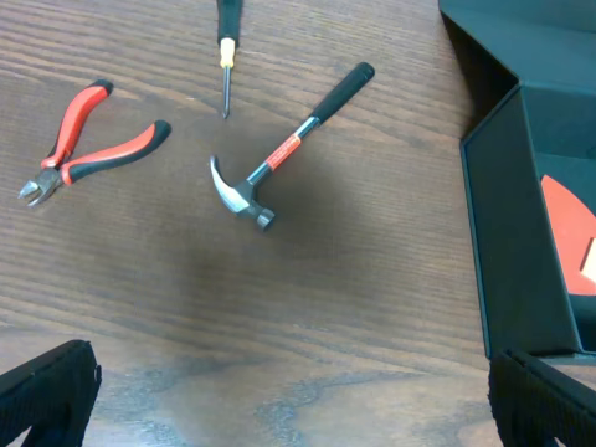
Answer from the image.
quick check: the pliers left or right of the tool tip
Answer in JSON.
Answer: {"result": "left"}
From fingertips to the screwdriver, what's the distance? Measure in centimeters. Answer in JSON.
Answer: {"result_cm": 31.0}
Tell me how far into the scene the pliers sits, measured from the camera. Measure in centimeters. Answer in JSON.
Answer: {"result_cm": 27.6}
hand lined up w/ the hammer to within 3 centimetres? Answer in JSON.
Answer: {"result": false}
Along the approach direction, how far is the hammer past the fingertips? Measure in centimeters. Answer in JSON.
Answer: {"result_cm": 19.6}
